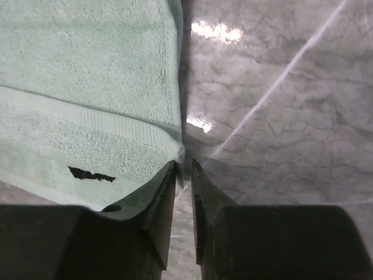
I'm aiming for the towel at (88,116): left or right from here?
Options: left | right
left
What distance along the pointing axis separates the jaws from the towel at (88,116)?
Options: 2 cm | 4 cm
4 cm
